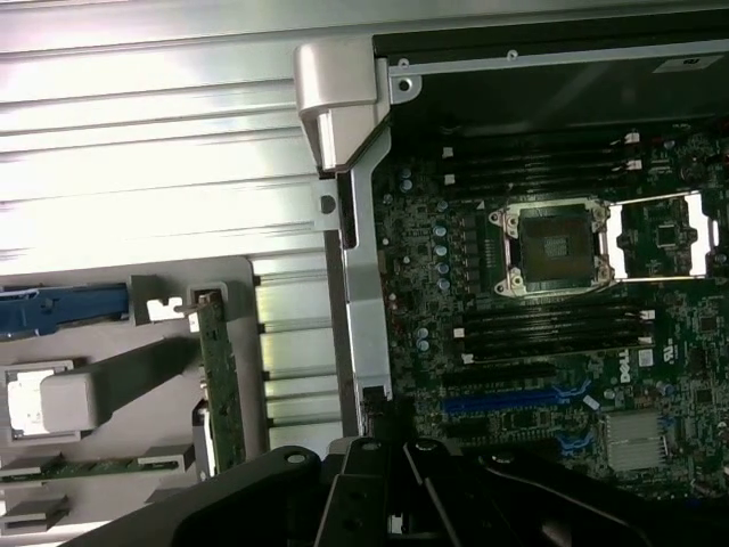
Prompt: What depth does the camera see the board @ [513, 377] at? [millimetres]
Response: 354 mm.

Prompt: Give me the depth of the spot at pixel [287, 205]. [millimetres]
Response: 368 mm.

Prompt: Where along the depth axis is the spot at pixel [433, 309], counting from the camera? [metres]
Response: 0.351 m.

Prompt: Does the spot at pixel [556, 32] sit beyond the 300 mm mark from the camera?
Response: Nope.

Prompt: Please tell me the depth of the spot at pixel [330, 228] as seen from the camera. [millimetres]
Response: 217 mm.

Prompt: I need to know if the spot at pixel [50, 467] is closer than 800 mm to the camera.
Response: Yep.

